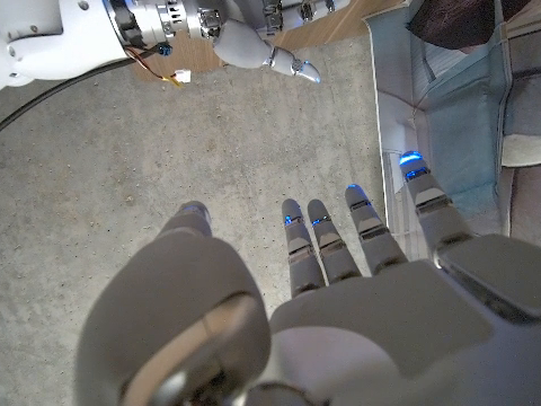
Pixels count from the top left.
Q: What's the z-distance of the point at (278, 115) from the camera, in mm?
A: Roughly 800 mm from the viewpoint.
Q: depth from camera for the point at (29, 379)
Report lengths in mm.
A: The depth is 669 mm.
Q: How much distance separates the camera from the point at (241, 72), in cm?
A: It's roughly 77.0 cm from the lens.
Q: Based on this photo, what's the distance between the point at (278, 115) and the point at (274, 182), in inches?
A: My estimate is 7.6 in.
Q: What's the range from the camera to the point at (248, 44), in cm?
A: Somewhere near 28.9 cm.
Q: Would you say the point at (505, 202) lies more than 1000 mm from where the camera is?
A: No
